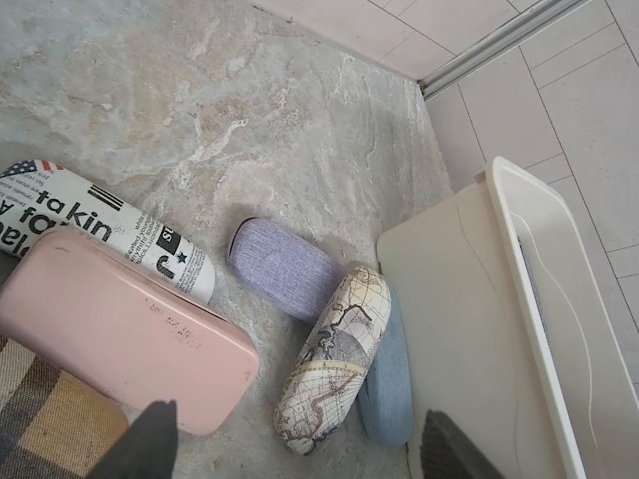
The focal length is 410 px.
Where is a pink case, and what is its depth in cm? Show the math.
Pixel: (145, 344)
Edges: (16, 267), (239, 398)
Span in pixels = sqrt((239 - 16)^2 + (398 - 267)^2) = 259 px
True span ≈ 15.9 cm
Depth = focal length * true span / span in pixels = 410 * 15.9 / 259 = 25.2 cm
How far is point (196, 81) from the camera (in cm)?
41.3
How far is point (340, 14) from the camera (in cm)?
60.2
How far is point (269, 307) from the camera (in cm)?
37.7
